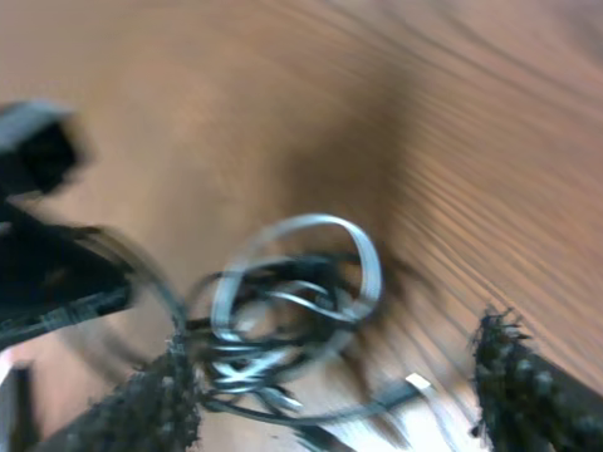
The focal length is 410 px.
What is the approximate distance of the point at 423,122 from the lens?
269mm

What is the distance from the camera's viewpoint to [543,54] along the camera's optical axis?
0.748 feet

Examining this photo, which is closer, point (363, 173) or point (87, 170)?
point (363, 173)

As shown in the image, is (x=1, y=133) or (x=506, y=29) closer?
(x=1, y=133)

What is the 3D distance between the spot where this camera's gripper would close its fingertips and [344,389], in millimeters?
169

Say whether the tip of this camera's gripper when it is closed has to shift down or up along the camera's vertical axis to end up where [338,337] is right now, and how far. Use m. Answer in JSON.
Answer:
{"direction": "down", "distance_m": 0.037}

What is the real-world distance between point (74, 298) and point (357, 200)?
18.1 centimetres

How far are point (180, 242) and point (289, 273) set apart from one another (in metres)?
0.165

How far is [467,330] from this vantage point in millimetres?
211

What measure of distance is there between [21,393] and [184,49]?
1.666 feet

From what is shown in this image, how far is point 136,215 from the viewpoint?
508 millimetres

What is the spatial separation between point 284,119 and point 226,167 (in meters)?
0.080

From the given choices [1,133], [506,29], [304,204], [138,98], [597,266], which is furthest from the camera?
[138,98]

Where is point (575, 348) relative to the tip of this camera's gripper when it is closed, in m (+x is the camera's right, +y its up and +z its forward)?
(0.120, -0.021, 0.083)

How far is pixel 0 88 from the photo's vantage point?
0.740 metres

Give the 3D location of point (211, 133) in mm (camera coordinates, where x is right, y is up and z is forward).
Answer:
(-97, 100, 448)

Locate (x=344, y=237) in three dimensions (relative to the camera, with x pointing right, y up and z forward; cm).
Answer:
(3.1, -0.8, 28.5)

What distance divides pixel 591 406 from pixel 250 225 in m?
0.312

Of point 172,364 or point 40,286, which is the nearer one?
point 172,364

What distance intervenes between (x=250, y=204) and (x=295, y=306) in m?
0.113

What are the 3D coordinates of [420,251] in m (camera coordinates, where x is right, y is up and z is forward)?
(0.072, -0.016, 0.243)

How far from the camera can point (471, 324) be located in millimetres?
211

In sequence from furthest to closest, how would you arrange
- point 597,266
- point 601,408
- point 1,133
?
point 1,133 > point 597,266 > point 601,408

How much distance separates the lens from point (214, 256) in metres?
0.377

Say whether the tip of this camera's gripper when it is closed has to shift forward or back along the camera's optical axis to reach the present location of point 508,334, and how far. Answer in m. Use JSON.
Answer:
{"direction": "forward", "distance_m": 0.103}

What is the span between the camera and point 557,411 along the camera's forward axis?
60 mm

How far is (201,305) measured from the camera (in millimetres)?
368
